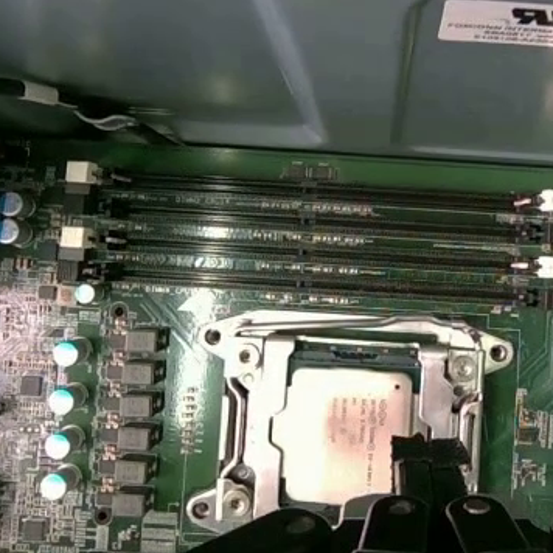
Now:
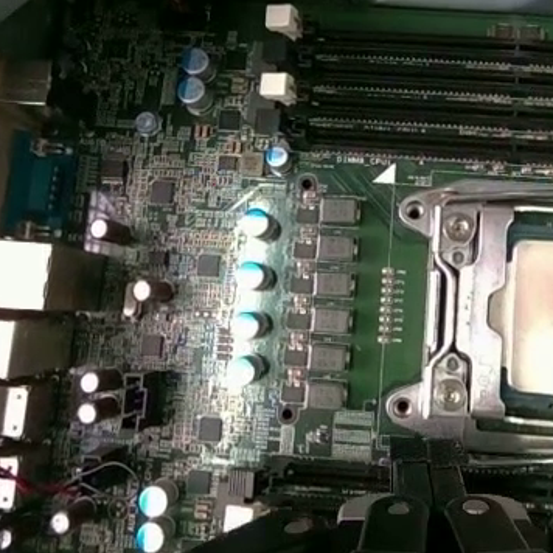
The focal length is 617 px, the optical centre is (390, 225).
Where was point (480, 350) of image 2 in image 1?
[263, 463]
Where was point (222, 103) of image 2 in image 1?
[42, 236]
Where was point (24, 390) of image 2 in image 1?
out of view
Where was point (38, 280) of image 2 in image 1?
out of view
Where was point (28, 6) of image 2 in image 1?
out of view
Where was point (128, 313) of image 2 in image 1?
out of view
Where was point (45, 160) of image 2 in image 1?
out of view
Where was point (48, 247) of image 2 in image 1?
out of view
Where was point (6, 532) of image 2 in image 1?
out of view
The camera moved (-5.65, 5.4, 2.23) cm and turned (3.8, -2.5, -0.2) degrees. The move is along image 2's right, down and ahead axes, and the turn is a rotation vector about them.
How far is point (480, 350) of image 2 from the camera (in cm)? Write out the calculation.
Same point in image 1: (263, 463)
Lens distortion: small
Corrected for the turn = (263, 463) rotated by (-3.8, 2.5, 0.2) degrees = (287, 509)
Disparity in x = 287 − 480 = -193 px
Pixels from centre = 287 − 390 = -103 px
Depth = (focal length × move right − pixels from centre × move ahead) / disparity = (617 × (-5.65) − (-103) × 2.23) / (-193) = (-3486.05 − (-229.69)) / (-193) = -3256.36 / (-193) = 16.9 cm
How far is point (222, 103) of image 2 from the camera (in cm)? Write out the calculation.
Same point in image 1: (42, 236)
Lens distortion: small
Corrected for the turn = (42, 236) rotated by (-3.8, 2.5, 0.2) degrees = (75, 275)
Disparity in y = 275 − 103 = 172 px
Pixels from centre = 275 − 225 = 50 px
Depth = (focal length × move down − pixels from centre × move ahead) / disparity = (617 × 5.4 − 50 × 2.23) / 172 = (3331.8 − 111.5) / 172 = 3220.3 / 172 = 18.7 cm
